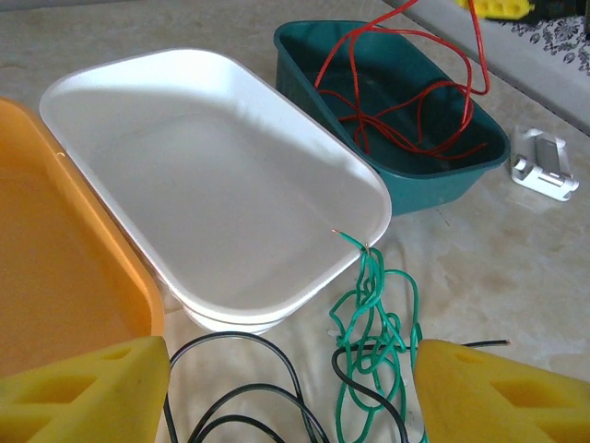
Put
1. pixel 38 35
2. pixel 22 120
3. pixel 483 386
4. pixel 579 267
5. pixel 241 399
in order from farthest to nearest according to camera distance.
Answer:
pixel 38 35 → pixel 579 267 → pixel 22 120 → pixel 241 399 → pixel 483 386

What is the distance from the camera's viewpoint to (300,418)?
214 mm

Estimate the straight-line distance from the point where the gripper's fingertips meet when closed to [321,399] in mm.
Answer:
150

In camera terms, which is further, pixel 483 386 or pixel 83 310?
pixel 83 310

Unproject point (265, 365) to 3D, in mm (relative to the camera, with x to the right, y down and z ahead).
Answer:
(-15, 89, 230)

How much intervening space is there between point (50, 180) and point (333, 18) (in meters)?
0.489

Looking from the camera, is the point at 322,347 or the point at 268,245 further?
the point at 268,245

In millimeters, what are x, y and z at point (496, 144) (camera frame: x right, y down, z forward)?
(187, -72, 325)

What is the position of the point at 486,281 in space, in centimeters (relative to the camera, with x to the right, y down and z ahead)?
(16.5, 4.8, 30.1)

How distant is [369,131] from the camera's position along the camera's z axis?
0.396 meters

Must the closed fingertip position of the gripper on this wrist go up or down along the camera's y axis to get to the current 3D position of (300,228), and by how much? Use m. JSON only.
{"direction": "up", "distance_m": 0.031}

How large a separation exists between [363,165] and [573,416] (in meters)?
0.217

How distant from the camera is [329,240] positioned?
295mm

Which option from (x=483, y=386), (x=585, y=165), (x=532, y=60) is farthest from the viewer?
(x=532, y=60)

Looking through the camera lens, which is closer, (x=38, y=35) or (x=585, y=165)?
(x=38, y=35)

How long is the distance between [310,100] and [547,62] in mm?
472

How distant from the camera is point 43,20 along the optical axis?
419mm

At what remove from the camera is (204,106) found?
0.352 m

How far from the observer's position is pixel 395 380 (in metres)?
0.235

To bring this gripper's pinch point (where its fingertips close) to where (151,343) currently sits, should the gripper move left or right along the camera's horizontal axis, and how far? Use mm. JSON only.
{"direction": "left", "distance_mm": 33}

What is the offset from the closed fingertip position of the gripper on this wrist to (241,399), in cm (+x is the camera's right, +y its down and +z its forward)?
(-2.9, 7.0, 12.1)

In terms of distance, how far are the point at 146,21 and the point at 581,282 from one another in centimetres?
56.0

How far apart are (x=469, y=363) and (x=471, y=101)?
32.9cm

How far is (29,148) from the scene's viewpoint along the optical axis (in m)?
0.255

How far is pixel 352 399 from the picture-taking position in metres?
0.224

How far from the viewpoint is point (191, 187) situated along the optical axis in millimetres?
303

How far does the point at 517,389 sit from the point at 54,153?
0.250 m
